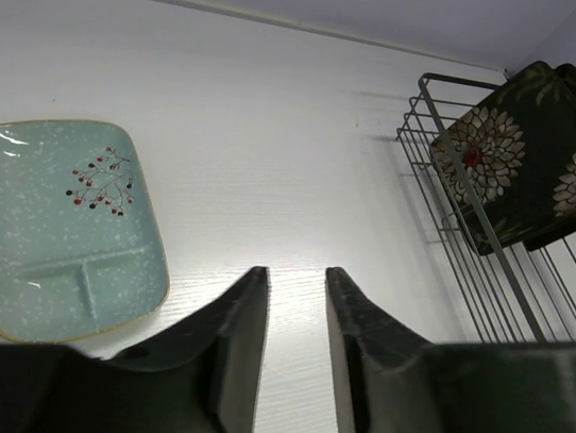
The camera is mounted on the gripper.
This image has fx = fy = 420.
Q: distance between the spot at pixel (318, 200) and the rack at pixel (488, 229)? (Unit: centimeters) approx 20.2cm
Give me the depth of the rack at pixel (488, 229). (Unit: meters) Close to 0.464m.
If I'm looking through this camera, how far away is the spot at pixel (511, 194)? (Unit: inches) That's 20.2in.
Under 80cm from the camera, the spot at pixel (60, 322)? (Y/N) Y.
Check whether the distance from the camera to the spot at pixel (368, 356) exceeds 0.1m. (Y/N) N.
